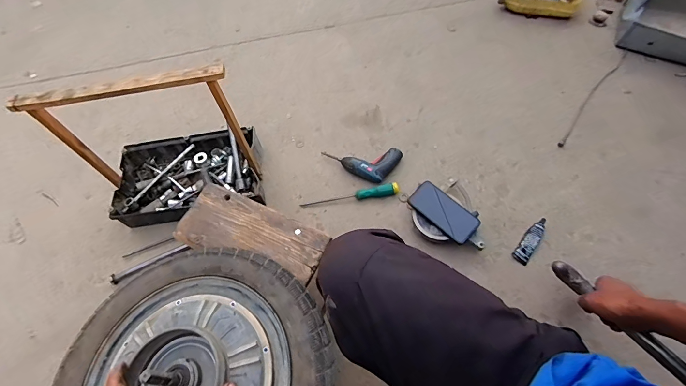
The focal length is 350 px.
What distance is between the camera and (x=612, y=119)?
3.008 feet

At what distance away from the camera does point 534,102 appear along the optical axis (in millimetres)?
1001

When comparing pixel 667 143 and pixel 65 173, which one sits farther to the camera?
pixel 65 173

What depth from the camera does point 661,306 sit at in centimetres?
50.0

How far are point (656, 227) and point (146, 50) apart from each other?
161.8 centimetres

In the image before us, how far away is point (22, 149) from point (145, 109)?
365 mm

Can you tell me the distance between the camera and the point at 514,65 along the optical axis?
3.478ft

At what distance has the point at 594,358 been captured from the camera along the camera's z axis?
1.519ft

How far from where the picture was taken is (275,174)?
3.181 ft

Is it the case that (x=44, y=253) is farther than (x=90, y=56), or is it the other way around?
(x=90, y=56)

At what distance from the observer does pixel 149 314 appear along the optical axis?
0.501 metres

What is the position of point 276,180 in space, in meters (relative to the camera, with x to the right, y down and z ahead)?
(-0.181, -0.034, 0.959)

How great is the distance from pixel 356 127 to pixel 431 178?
27.1 centimetres

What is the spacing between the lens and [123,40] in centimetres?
131.3

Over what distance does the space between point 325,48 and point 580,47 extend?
0.781 m

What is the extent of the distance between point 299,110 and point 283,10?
51.4 cm

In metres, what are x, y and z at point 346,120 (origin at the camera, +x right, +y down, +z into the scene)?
(0.009, -0.216, 1.052)

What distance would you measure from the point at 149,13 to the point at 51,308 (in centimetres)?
111.1

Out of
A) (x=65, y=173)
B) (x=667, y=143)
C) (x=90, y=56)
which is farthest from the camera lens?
(x=90, y=56)

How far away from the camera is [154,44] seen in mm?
1293

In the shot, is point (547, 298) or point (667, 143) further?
point (667, 143)

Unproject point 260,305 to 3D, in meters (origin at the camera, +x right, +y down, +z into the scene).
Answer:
(-0.116, 0.157, 0.492)

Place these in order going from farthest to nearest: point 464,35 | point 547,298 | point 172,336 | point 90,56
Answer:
point 90,56
point 464,35
point 547,298
point 172,336
